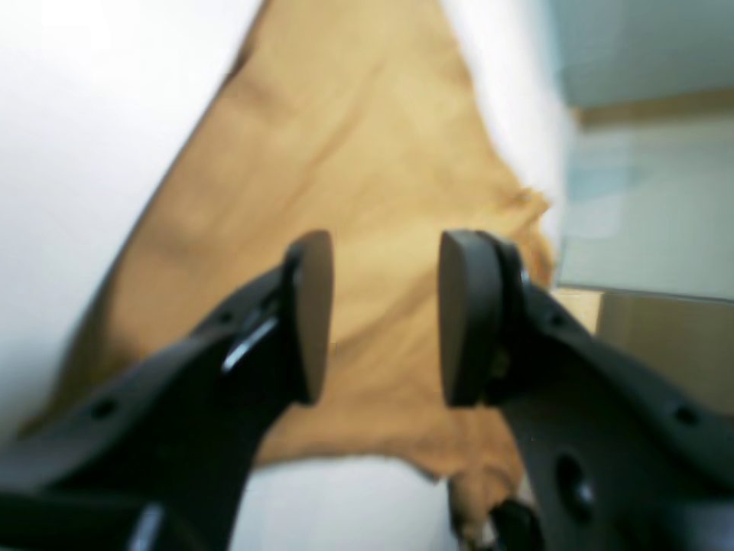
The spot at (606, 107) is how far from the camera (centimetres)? 81.3 cm
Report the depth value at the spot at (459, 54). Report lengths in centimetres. 35.5 cm
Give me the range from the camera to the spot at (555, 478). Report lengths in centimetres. 7.7 cm
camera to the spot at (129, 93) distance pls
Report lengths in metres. 0.159 m
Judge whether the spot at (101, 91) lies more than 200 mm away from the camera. no
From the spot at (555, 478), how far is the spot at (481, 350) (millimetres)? 28 mm
